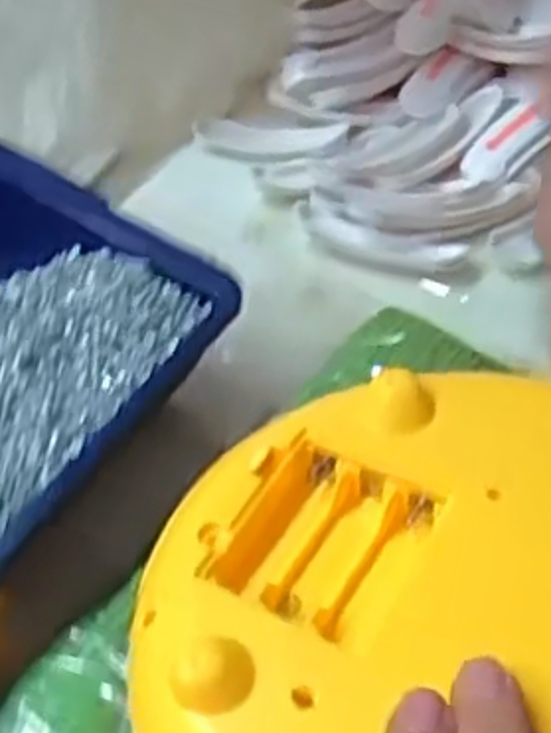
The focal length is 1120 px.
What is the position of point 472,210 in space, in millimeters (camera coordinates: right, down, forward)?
(80, -64, 468)

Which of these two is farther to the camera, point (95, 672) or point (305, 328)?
point (305, 328)

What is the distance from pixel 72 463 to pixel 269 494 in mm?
62

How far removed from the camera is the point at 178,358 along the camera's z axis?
366mm

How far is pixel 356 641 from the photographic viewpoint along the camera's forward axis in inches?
11.82

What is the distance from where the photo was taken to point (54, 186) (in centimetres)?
40.0

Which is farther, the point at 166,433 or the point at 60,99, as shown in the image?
the point at 60,99

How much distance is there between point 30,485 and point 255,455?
0.07 meters

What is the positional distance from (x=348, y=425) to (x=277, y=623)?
0.07 meters

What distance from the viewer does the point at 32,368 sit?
35.5 cm

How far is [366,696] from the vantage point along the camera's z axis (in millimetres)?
273

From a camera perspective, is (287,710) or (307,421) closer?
(287,710)

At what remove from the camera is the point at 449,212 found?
467 mm

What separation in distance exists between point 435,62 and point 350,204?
86mm

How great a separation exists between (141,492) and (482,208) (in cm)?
18.9

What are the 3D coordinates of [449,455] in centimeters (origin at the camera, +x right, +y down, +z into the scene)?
(4.9, 2.5, 32.2)

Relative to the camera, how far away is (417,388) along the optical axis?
1.080 feet

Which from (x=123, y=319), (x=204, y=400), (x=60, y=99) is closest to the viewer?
(x=123, y=319)

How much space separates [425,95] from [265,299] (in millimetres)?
123

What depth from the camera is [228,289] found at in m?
0.38

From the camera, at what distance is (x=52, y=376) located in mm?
355

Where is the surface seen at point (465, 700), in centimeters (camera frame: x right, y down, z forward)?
(4.3, 7.6, 25.9)

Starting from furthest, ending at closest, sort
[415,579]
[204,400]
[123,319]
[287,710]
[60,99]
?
1. [60,99]
2. [204,400]
3. [123,319]
4. [415,579]
5. [287,710]
